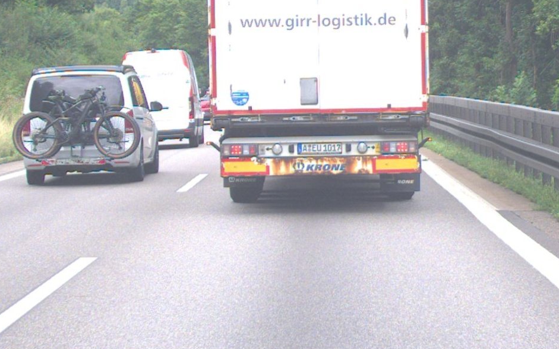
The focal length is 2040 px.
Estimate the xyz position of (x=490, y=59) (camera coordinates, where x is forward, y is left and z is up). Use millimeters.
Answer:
(78758, -8200, 4454)

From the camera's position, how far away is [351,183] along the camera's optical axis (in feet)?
81.0

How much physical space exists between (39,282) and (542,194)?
12433 millimetres

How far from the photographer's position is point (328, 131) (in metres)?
26.8

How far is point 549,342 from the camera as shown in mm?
12111

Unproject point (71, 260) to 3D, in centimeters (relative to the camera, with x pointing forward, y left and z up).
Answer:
(1769, 180, -74)

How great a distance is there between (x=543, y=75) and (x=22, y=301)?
151 ft

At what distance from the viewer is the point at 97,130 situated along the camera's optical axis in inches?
1248

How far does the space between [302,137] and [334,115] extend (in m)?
3.65

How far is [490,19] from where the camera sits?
7621 cm

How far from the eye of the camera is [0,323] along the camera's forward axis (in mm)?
13123

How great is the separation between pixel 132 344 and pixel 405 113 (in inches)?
443

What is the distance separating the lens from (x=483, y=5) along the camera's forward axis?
76452 millimetres

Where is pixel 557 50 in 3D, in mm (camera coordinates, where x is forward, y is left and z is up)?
(66223, -9097, 4035)

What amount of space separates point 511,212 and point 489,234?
3.27 meters

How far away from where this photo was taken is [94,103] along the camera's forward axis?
3137 cm

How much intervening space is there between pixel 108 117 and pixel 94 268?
1484 cm

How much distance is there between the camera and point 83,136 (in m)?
31.2
